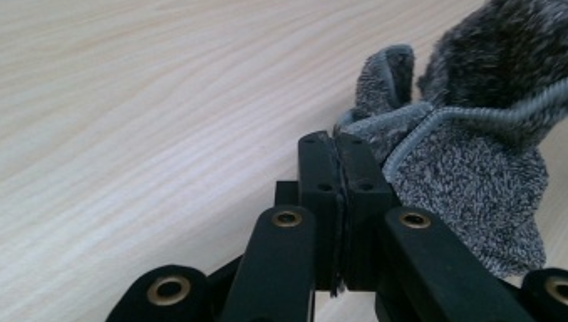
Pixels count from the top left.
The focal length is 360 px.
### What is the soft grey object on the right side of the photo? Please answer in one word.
Cloth

### In this picture, how far from the camera is the spot at pixel (181, 103)? (in centimeters) Digits only.
22

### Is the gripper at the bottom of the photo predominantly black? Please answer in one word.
Yes

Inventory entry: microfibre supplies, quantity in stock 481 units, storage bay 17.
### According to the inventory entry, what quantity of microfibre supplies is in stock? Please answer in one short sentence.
The quantity in stock is 481 units.

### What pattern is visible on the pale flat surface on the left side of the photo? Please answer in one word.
Woodgrain

